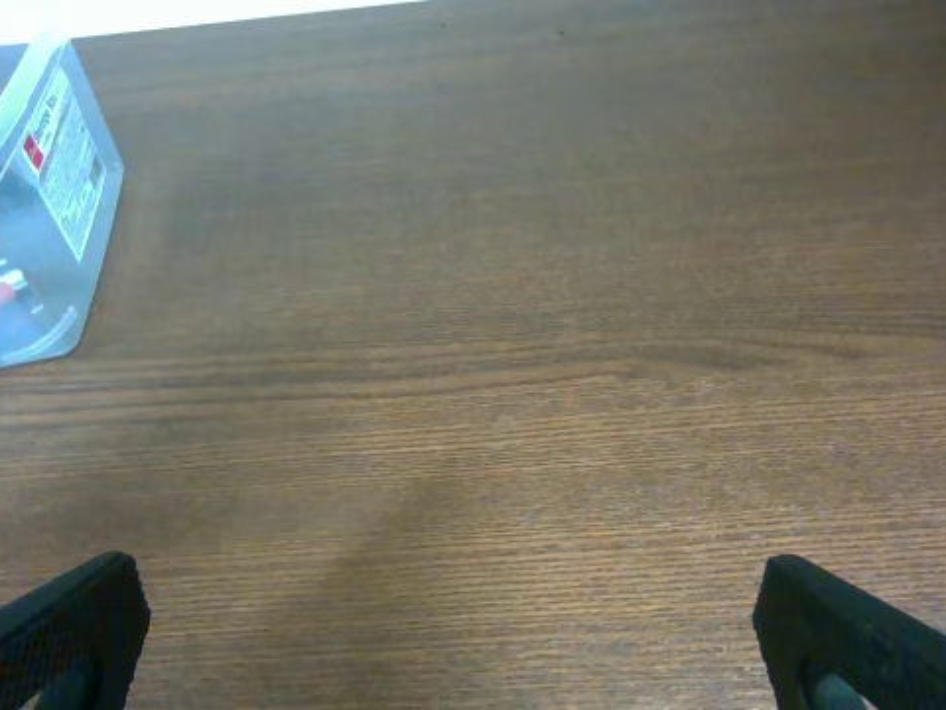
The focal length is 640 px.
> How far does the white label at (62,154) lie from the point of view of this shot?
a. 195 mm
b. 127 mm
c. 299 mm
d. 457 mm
c.
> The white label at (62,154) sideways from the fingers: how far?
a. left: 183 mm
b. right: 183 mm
a.
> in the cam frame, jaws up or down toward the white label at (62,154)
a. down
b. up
b.
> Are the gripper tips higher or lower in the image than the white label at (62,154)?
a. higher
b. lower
b.
